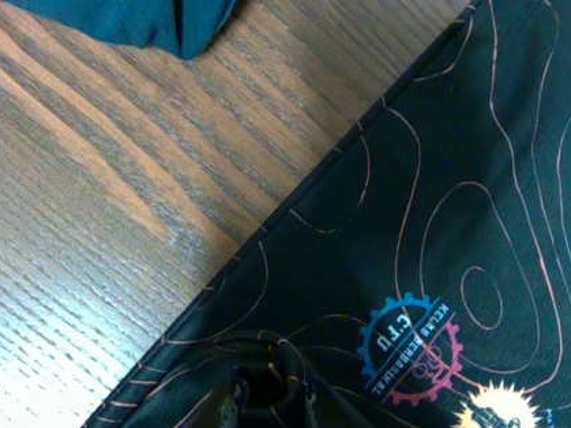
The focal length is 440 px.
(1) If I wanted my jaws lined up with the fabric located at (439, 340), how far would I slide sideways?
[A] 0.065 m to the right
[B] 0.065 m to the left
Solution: [A]
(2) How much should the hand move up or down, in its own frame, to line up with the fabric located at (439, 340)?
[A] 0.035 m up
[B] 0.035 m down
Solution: [B]
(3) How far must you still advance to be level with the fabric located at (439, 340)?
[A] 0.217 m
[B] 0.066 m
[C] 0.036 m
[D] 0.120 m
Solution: [B]
